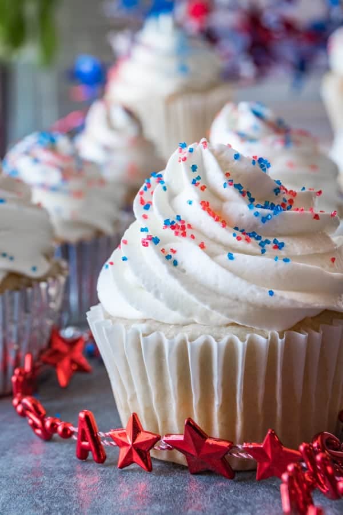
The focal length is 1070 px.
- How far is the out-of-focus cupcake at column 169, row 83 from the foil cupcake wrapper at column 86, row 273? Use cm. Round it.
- distance from the out-of-focus cupcake at column 169, row 83 to the foil cupcake wrapper at column 86, row 273 is roughly 16 cm
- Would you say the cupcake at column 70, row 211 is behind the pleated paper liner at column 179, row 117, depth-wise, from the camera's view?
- nope
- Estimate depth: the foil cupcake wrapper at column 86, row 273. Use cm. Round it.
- The camera is separated from the foil cupcake wrapper at column 86, row 273 by 48 cm.
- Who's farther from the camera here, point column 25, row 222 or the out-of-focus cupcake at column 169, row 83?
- Of the two, point column 25, row 222 and the out-of-focus cupcake at column 169, row 83, the farther is the out-of-focus cupcake at column 169, row 83.
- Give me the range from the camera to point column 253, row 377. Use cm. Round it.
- The z-distance from the camera to point column 253, row 377 is 34 cm.
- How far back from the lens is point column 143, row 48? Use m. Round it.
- The distance between the lens and point column 143, row 48 is 0.61 m.
